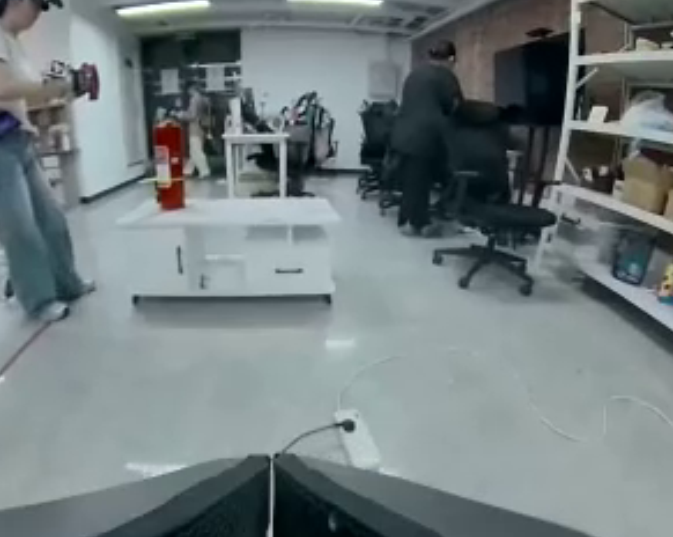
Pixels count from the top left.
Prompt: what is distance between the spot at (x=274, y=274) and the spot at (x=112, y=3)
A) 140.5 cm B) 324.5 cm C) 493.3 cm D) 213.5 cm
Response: C) 493.3 cm

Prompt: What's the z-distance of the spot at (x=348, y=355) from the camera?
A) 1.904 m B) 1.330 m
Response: B) 1.330 m

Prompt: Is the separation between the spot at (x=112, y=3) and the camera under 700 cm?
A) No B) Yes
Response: B) Yes

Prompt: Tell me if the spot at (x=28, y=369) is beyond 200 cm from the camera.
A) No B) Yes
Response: A) No

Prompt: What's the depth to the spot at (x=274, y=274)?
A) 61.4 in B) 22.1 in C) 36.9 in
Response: A) 61.4 in

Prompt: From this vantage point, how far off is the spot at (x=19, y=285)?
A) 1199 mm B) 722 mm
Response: A) 1199 mm

